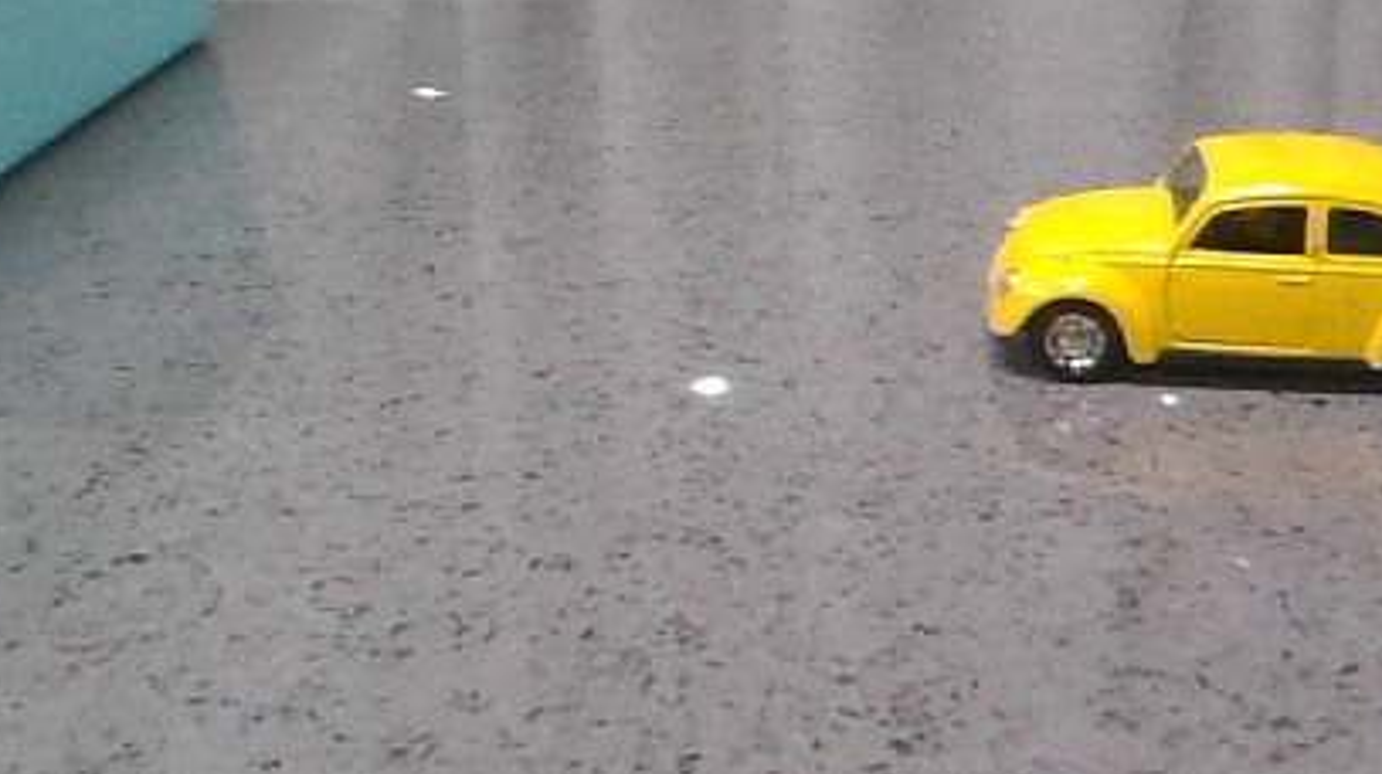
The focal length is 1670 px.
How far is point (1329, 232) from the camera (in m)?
0.303
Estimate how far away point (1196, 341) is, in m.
0.310
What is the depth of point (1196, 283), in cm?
30.7
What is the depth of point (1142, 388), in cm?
31.3
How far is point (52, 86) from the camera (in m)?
0.437
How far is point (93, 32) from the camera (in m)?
0.460
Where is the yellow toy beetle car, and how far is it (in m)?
(1349, 249), 0.304 m
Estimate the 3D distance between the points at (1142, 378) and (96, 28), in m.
0.322
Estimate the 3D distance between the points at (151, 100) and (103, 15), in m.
0.036
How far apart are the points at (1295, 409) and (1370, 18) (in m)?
0.509
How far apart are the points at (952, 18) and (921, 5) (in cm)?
1.7
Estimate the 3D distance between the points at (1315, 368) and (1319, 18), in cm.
50.0
